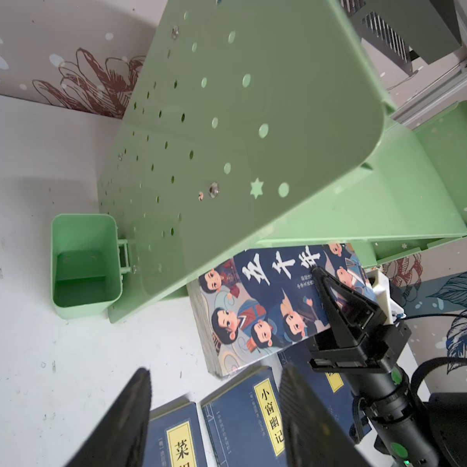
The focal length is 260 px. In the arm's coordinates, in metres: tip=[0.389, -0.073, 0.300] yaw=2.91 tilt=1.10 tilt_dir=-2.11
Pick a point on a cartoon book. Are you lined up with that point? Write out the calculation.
Cartoon book: at (254, 299)
Going straight down, the gripper lands at: (83, 394)
Error right in the picture ≈ 0.107 m
Error up in the picture ≈ 0.070 m
Picture right, in the arm's axes = (cos(yaw), sin(yaw)) = (cos(2.91), sin(2.91)) = (-0.973, 0.230)
Picture up, in the arm's axes = (-sin(yaw), cos(yaw)) = (-0.230, -0.973)
Move = error right × picture right + error up × picture up = 0.107 × (-0.973, 0.230) + 0.070 × (-0.230, -0.973) = (-0.120, -0.044) m
New position = tip + move = (0.389, -0.073) + (-0.120, -0.044) = (0.269, -0.117) m
Distance to move = √((-0.120)² + (-0.044)²) = 0.128 m
Lined up (within 0.02 m)? 0.128 ≥ 0.02, so no
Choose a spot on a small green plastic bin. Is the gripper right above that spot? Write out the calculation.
Small green plastic bin: at (88, 261)
Going straight down, the gripper lands at: (83, 394)
Error right in the picture ≈ -0.030 m
Error up in the picture ≈ 0.142 m
Picture right, in the arm's axes = (cos(yaw), sin(yaw)) = (cos(2.91), sin(2.91)) = (-0.973, 0.230)
Picture up, in the arm's axes = (-sin(yaw), cos(yaw)) = (-0.230, -0.973)
Move = error right × picture right + error up × picture up = -0.030 × (-0.973, 0.230) + 0.142 × (-0.230, -0.973) = (-0.003, -0.145) m
New position = tip + move = (0.389, -0.073) + (-0.003, -0.145) = (0.386, -0.218) m
Distance to move = √((-0.003)² + (-0.145)²) = 0.145 m
Lined up (within 0.02 m)? 0.145 ≥ 0.02, so no
